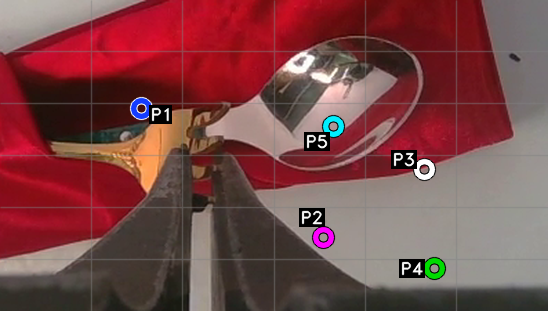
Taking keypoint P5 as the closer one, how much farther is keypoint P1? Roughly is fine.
approximately 3 cm
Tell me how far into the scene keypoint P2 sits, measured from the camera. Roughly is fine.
approximately 22 cm
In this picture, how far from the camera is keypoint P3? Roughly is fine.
approximately 20 cm
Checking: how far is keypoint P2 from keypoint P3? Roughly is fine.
approximately 4 cm
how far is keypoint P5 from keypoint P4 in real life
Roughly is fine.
approximately 6 cm
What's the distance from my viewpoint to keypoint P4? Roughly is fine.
approximately 20 cm
